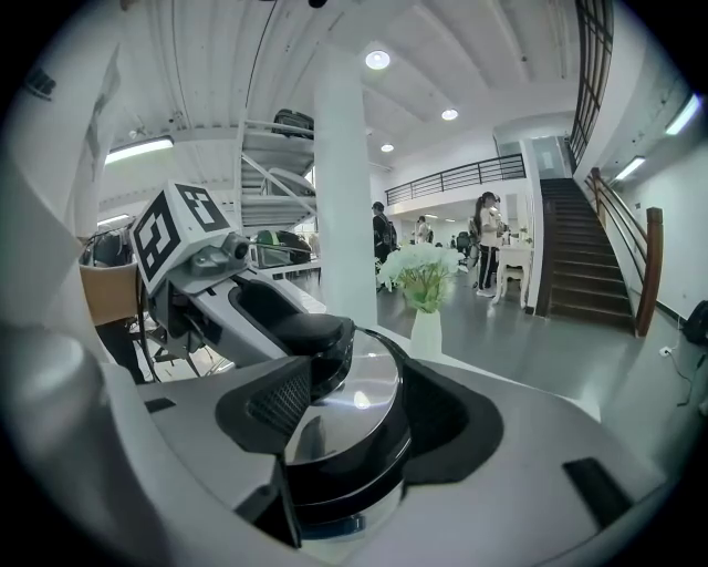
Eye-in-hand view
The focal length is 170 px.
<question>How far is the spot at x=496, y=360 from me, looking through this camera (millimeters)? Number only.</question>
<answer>1028</answer>
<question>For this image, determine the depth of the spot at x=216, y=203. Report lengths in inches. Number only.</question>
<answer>5.3</answer>
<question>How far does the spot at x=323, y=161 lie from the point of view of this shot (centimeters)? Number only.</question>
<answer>82.6</answer>
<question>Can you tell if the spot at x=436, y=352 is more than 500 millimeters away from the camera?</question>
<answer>nope</answer>
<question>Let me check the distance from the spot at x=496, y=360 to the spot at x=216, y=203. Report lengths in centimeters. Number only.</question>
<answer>171.0</answer>
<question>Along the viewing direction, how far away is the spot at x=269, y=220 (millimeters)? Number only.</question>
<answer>1466</answer>
